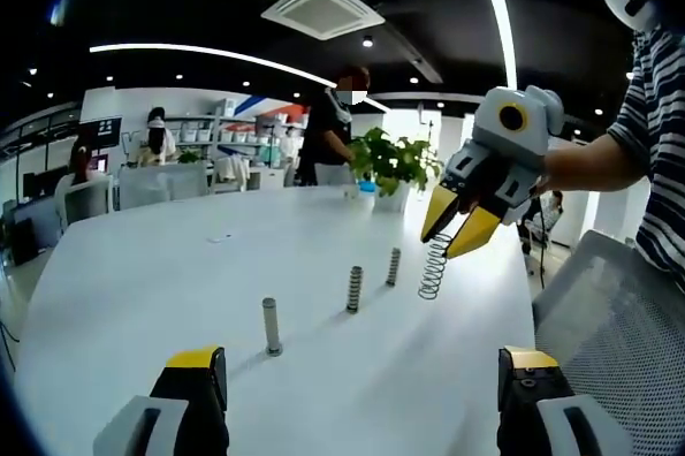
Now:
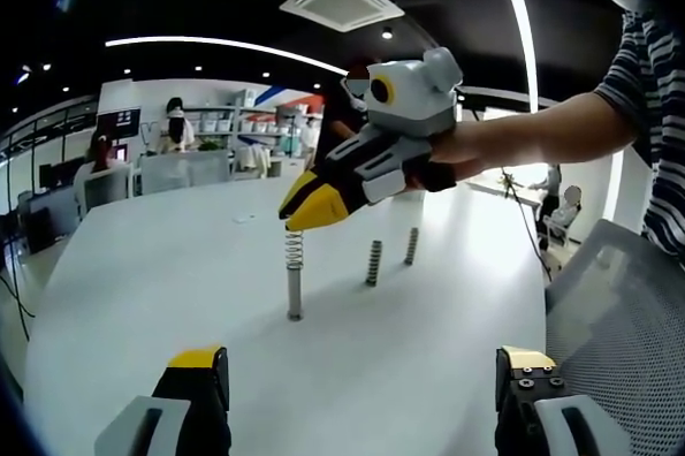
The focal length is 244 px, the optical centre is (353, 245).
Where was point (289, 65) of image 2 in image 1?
[270, 74]
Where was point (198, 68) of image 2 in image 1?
[179, 77]
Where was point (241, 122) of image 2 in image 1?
[220, 132]
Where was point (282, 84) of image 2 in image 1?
[262, 93]
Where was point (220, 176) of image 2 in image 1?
[199, 189]
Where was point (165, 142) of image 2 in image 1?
[144, 153]
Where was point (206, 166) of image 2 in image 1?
[186, 178]
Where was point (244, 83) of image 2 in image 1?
[225, 92]
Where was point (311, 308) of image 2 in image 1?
[291, 339]
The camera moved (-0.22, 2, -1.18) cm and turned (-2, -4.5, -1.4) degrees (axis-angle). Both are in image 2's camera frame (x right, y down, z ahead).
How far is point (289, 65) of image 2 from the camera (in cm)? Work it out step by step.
Match in image 1: (270, 74)
Lens distortion: too large to triangulate
Estimated depth ≈ 366.5 cm
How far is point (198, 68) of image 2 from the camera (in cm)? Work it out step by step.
Match in image 1: (179, 77)
Lens distortion: too large to triangulate
Estimated depth ≈ 288.7 cm
